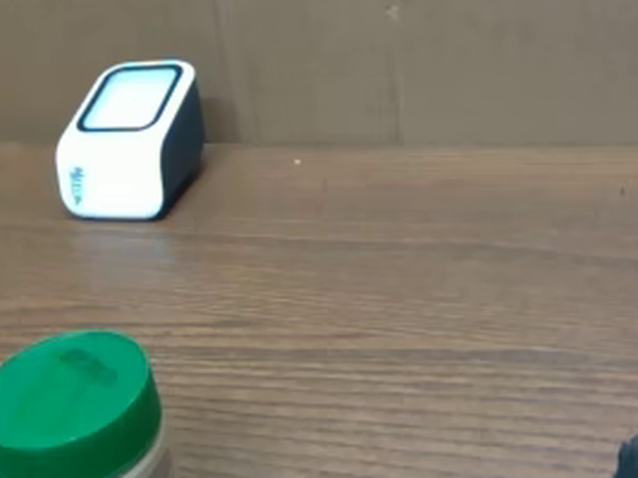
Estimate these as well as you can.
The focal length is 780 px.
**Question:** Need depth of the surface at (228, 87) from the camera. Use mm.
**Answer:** It's about 677 mm away.

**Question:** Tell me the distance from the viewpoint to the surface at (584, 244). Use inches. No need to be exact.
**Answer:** Roughly 19 in from the viewpoint.

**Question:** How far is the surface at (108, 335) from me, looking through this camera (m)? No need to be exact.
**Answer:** Close to 0.30 m.

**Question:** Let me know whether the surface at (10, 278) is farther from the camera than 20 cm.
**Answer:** Yep

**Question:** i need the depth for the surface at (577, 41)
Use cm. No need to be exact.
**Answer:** About 57 cm from the camera.

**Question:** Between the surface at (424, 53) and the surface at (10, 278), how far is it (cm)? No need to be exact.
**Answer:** approx 35 cm

